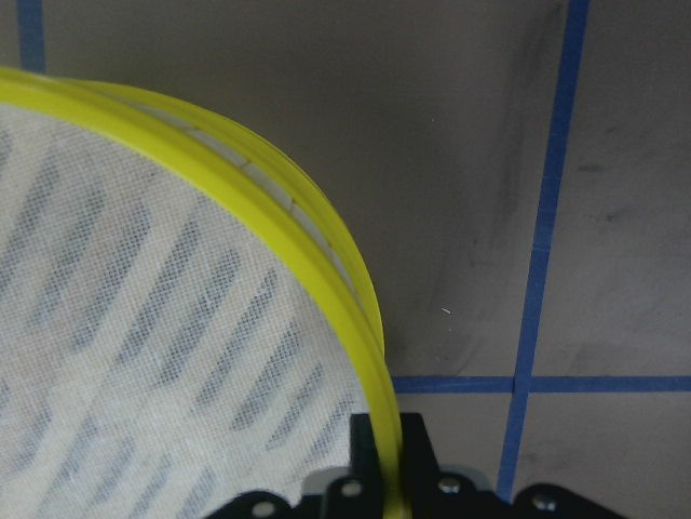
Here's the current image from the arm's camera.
1. Operator here: in the gripper camera, should I jog up or down to aim at the top tray at [362, 318]?
Up
2. What lateral offset do the fingertips have to make up to be aligned with the top tray at [362, 318]?
0.8 centimeters to the left
3. How far from the camera would you say the top tray at [362, 318] is?
12.3 centimeters
